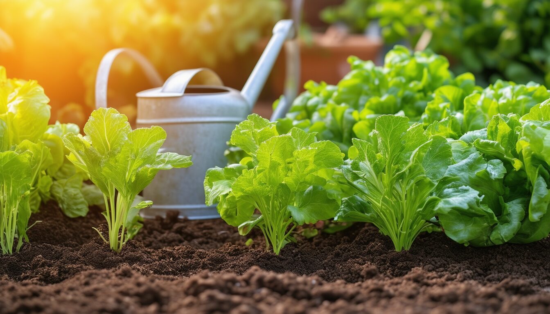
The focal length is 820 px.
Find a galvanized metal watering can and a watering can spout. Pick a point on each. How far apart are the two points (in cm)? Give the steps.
Galvanized metal watering can: at (196, 120), depth: about 135.3 cm
Watering can spout: at (267, 61), depth: about 141.6 cm
Offset in the image plane: about 15.7 cm
Depth offset = 141.6 - 135.3 = 6.3 cm
Total distance = sqrt(offset in the image plane^2 + depth offset^2) = sqrt(15.7^2 + 6.3^2) = 16.9 cm
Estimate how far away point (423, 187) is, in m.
1.06
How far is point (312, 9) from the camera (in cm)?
257.7
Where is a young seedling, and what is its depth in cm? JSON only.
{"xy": [120, 167], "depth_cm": 107.7}
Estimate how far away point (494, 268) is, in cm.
105.4
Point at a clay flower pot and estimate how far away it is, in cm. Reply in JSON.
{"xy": [325, 57], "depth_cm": 217.2}
